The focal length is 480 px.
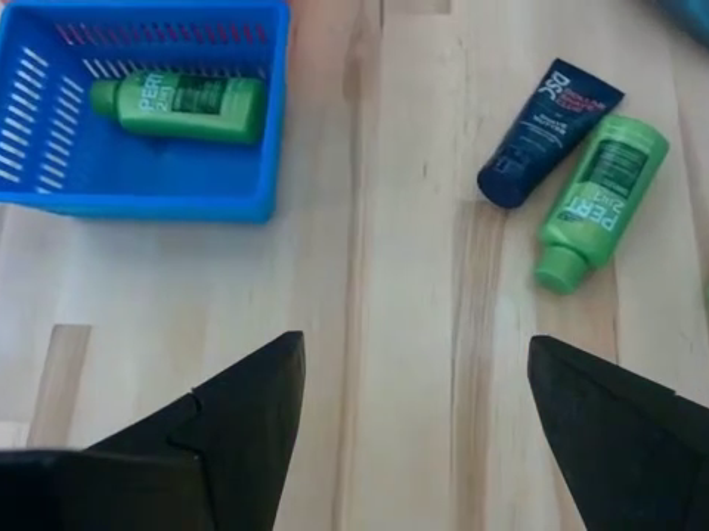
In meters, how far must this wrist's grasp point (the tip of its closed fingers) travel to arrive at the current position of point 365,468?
0.147

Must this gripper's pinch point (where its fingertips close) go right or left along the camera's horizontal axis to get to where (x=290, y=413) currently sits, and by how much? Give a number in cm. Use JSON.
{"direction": "left", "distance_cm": 2.7}

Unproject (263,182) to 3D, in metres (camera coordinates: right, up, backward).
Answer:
(-0.041, 0.038, -0.220)

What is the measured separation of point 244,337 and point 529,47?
0.237m

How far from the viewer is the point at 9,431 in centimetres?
25.3

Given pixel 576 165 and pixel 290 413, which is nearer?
pixel 290 413

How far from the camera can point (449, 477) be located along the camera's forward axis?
227mm

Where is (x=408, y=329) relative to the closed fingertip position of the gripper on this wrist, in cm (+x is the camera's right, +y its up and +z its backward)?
(1.4, -1.3, -14.0)

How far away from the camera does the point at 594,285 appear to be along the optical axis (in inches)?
9.69

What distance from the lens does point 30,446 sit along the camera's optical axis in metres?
0.251

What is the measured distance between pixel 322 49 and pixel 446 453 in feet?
0.794

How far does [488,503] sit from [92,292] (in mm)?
237

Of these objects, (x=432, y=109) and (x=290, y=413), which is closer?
(x=290, y=413)

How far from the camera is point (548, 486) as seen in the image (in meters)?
0.222

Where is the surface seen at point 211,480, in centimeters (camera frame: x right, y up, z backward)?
(-1.8, -2.7, -6.1)

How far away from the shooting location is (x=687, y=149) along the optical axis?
0.849 ft

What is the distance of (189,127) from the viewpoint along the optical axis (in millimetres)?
274

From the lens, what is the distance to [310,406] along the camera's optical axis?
243 mm

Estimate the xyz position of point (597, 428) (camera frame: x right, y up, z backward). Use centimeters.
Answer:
(4.1, -2.7, -7.8)

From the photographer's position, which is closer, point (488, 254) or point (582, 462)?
point (582, 462)

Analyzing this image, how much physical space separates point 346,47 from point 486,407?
223mm

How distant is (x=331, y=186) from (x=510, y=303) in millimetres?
117

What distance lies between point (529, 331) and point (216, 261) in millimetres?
173

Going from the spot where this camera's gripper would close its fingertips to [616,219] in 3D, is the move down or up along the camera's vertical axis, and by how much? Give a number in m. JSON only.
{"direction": "up", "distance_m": 0.043}

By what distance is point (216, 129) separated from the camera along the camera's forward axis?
0.272 meters
